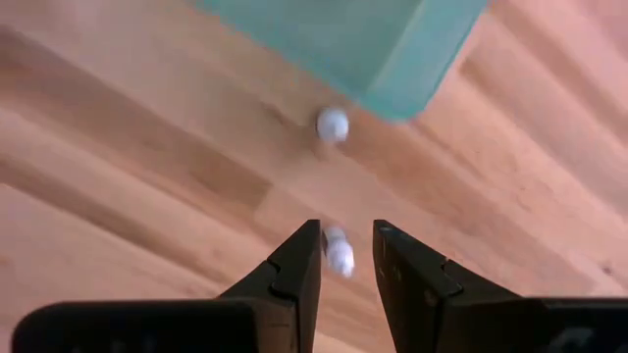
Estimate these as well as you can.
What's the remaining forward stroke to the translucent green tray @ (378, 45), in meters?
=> Around 0.13m to go.
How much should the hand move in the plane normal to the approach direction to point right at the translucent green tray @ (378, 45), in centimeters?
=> Move 3cm to the right and 6cm up.
